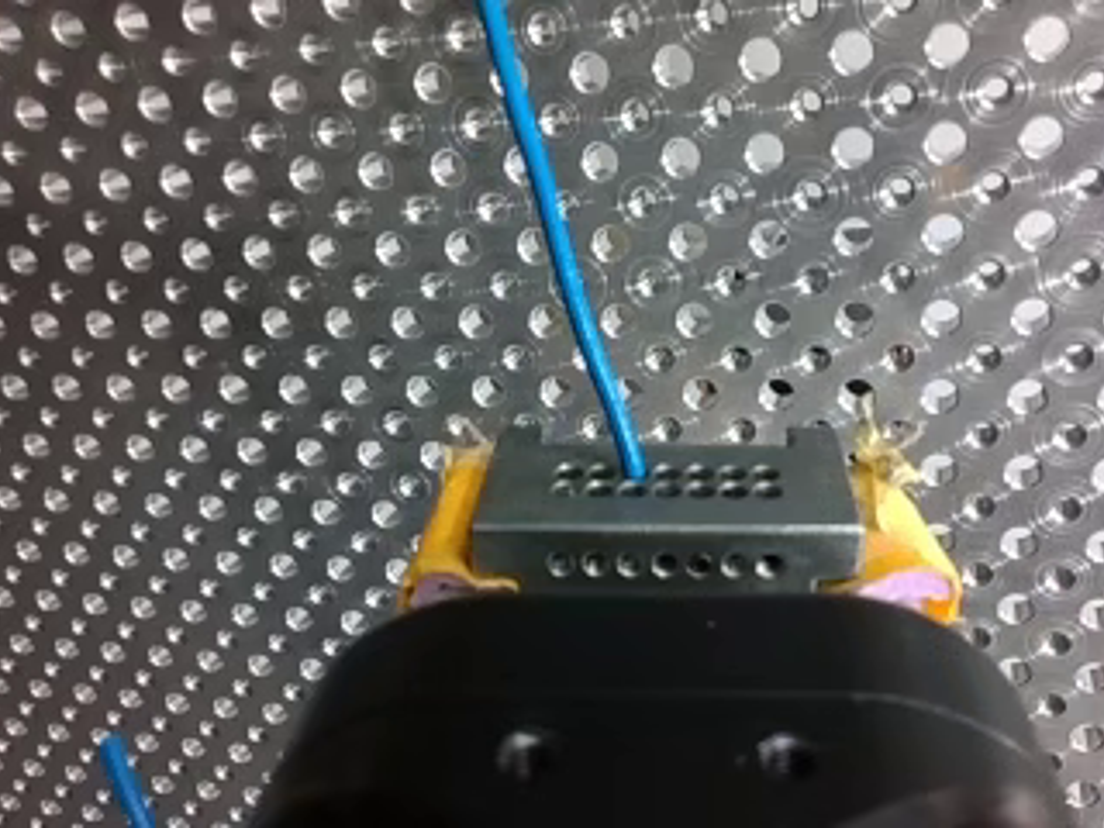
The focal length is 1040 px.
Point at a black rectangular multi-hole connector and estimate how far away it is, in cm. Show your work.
Position in the image: (733, 522)
Endpoints: (477, 510), (857, 510)
Apparent span = 857 - 477 = 380 px
Physical span ~ 4.1 cm
Distance from the camera = focal length * physical span / apparent span = 1040 * 4.1 / 380 = 11.2 cm
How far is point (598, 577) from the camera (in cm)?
11.4
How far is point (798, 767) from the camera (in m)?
0.075
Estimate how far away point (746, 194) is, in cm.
24.6
